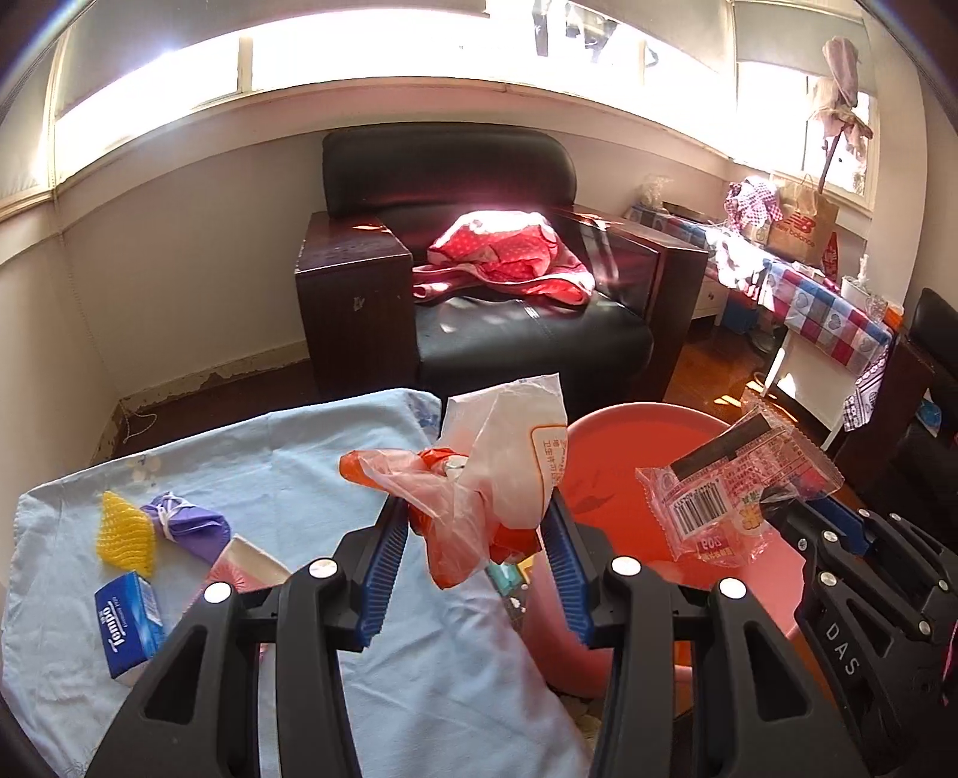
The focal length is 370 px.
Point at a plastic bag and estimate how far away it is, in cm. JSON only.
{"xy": [477, 492], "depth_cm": 9.8}
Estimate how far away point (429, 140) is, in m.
0.849
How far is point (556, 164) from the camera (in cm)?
98.6
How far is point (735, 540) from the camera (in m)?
0.118
